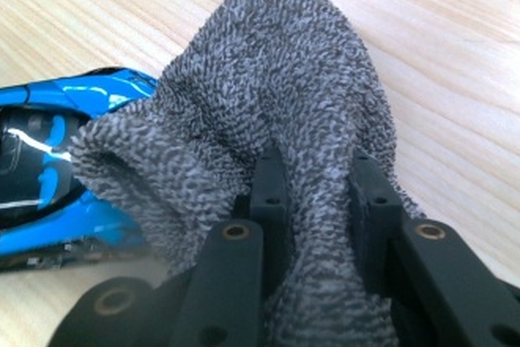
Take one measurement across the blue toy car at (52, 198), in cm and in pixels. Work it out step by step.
True size ~ 6.5 cm
Endpoints: (52, 81), (52, 265)
Size in pixels = 265 - 81 = 184 px
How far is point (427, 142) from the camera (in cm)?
13.4
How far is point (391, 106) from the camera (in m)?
0.141
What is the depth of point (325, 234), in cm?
7.3
